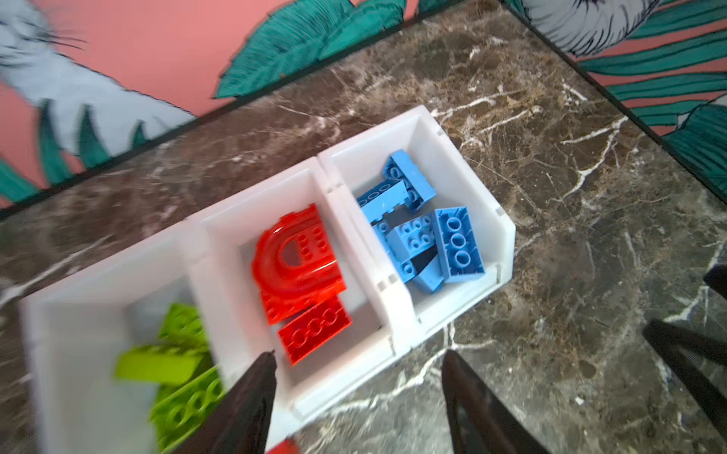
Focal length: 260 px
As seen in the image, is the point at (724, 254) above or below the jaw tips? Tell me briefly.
In the image, the point at (724, 254) is above the jaw tips.
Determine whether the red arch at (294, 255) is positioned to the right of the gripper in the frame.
no
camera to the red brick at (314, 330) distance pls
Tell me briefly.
About 237 mm.
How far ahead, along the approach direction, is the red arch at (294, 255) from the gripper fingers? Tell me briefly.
Something like 152 mm.
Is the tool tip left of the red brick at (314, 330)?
no
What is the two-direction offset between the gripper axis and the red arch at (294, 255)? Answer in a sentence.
The gripper should go 59 mm left and 58 mm down.
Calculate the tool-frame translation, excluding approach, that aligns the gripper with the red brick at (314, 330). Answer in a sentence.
It's 36 mm left and 105 mm down.
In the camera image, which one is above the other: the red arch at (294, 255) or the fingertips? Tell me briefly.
In the camera image, the red arch at (294, 255) is above the fingertips.
